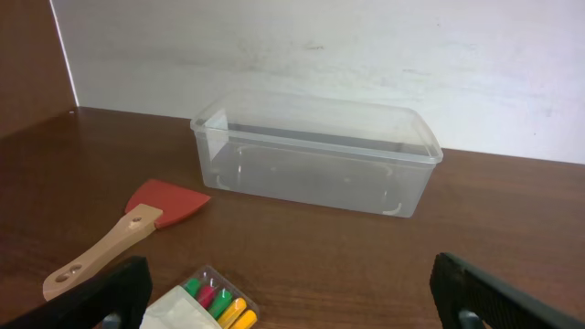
left or right of the gripper, the wooden handle at [132, 228]? Answer: left
left or right of the gripper, the scraper at [163, 202]? Answer: left
left or right of the gripper, the container at [344, 154]? Answer: right
Still short of the scraper at [163, 202] after the jaws advance 59 centimetres straight ahead? Answer: no
How far forward of the tool tip is the wooden handle at [132, 228], along the tool axis? Answer: 19 centimetres
